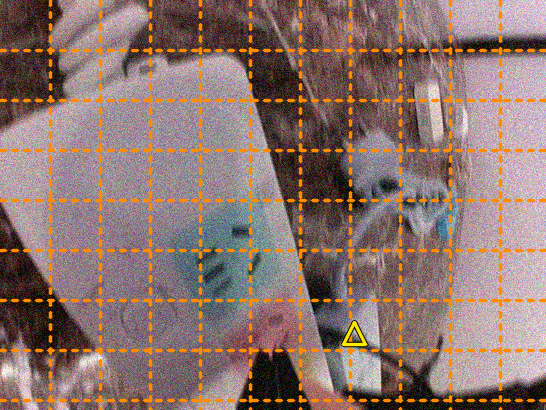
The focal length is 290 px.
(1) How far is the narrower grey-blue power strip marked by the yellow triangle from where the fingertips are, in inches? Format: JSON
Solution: {"result_in": 3.6}
